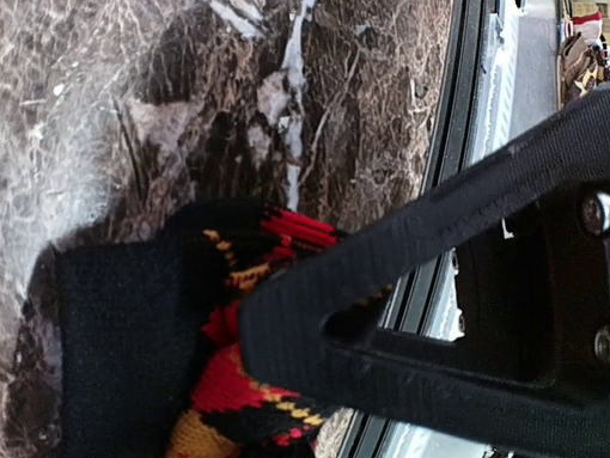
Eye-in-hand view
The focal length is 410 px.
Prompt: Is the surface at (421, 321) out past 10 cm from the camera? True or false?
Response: True.

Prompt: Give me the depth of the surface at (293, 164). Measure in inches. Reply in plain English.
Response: The surface at (293, 164) sits 4.6 in from the camera.

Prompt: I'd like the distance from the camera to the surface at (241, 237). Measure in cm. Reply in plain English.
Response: Looking through the camera, the surface at (241, 237) is about 9.5 cm away.

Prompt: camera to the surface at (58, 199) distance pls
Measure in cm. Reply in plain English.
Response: Along the camera's viewing axis, the surface at (58, 199) is 6.8 cm out.

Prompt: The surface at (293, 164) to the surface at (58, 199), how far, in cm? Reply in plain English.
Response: The surface at (293, 164) and the surface at (58, 199) sit about 6.6 cm from each other.

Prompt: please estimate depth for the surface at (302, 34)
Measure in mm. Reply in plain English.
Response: The camera is separated from the surface at (302, 34) by 111 mm.

